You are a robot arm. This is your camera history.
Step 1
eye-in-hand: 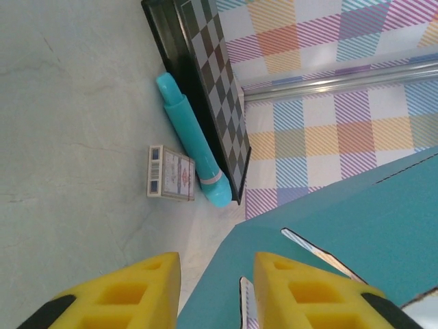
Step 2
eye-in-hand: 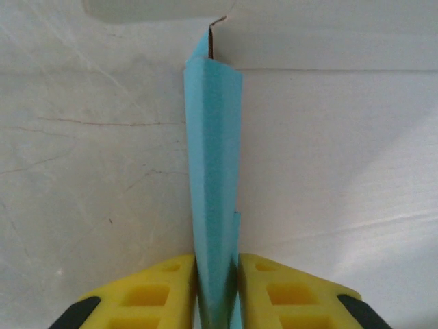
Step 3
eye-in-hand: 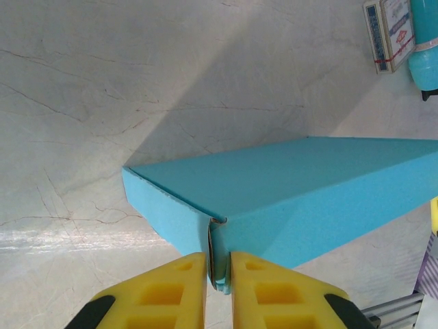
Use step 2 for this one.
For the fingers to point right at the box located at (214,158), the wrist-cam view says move up.
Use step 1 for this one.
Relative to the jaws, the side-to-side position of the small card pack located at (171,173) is 0.052 meters to the left.
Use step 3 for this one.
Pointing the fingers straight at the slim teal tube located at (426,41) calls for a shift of 0.243 meters to the right and 0.066 meters up.
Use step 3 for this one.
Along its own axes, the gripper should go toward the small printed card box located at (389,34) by 0.188 meters to the right and 0.073 meters up.
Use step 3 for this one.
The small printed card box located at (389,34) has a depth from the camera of 0.288 meters.
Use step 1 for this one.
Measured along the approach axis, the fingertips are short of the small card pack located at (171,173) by 0.216 meters.
